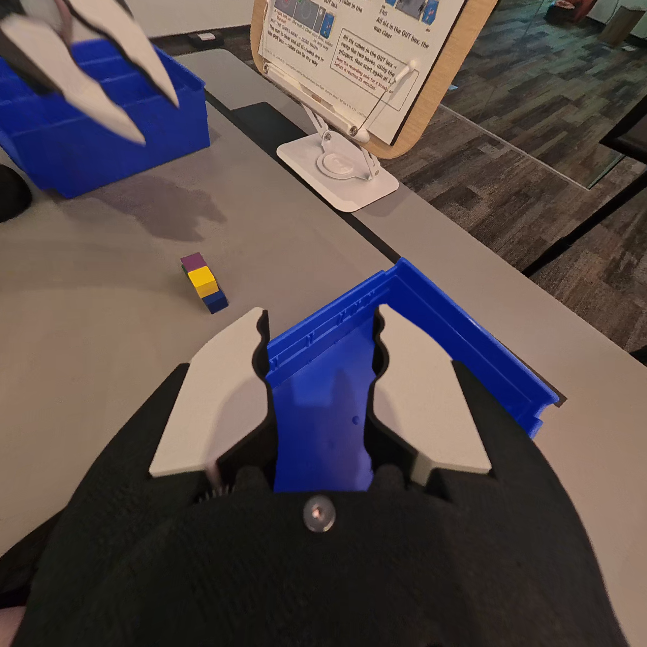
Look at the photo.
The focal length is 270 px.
Given the spot at (453, 190) and the purple cube at pixel (192, 262), the farther one from the lens is the spot at (453, 190).
Given the white stand at pixel (336, 175) and the instruction board at pixel (350, 70), the farther one from the lens is the white stand.
Given the spot at (307, 192) and the yellow cube at pixel (202, 280), the farther one from the lens is the spot at (307, 192).
Given the spot at (477, 305) and the blue bin at pixel (455, 332), the farther one from the lens is the spot at (477, 305).
Given the grey table at pixel (87, 332) and the spot at (291, 120), the farther one from the lens is the spot at (291, 120).
Of the spot at (5, 238) and the spot at (417, 9), the one sitting further away is the spot at (5, 238).
